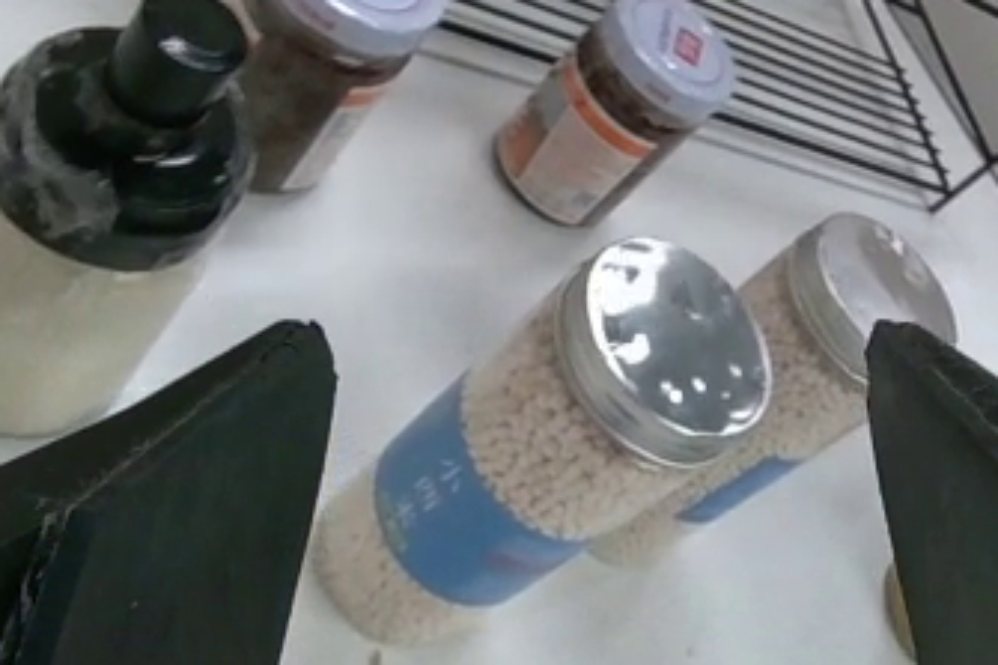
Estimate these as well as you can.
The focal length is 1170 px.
can u tell if the blue-labelled jars at (546,439) is left or right of gripper
1. right
2. left
Answer:
2
How much approach distance remains between the fingertips and the blue-labelled jars at (546,439)?
1. 5.2 centimeters
2. 8.4 centimeters
Answer:
1
